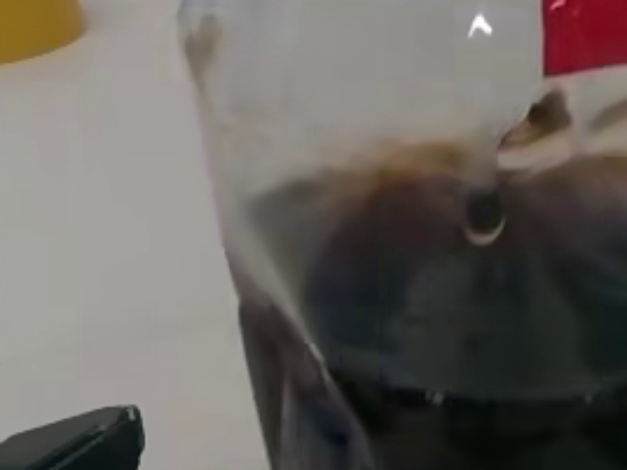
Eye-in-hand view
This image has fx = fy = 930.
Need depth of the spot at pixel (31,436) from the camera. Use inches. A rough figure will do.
The camera is 3 in from the spot at pixel (31,436).
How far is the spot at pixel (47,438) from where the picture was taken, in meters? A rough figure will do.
Looks like 0.09 m.
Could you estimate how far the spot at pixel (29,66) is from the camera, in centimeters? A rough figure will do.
The depth is 45 cm.
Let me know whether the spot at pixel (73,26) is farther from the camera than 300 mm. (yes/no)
Yes.
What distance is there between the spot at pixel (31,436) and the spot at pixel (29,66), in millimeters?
~393 mm
